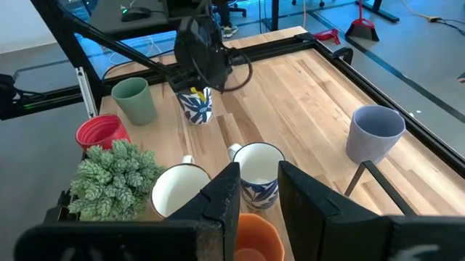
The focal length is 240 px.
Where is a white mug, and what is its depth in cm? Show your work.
Pixel: (184, 178)
Opposite edges: (153, 207), (199, 167)
Apparent size = √((199 - 153)² + (207 - 167)²) = 61 px
Real size ≈ 8.8 cm
Distance from the camera = focal length × real size / apparent size = 240 × 8.8 / 61 = 34.6 cm
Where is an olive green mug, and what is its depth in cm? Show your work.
Pixel: (142, 113)
Opposite edges: (125, 80), (147, 123)
Apparent size = √((147 - 125)² + (123 - 80)²) = 48 px
Real size ≈ 12.3 cm
Distance from the camera = focal length × real size / apparent size = 240 × 12.3 / 48 = 61.5 cm
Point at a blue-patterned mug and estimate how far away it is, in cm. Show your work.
Pixel: (259, 156)
Opposite edges: (252, 144), (273, 204)
Apparent size = √((273 - 252)² + (204 - 144)²) = 64 px
Real size ≈ 11.2 cm
Distance from the camera = focal length × real size / apparent size = 240 × 11.2 / 64 = 42.0 cm
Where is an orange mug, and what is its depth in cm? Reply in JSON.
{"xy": [259, 245], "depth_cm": 32.9}
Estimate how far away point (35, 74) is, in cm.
261.1
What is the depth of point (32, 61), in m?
2.828
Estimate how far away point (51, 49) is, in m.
3.013
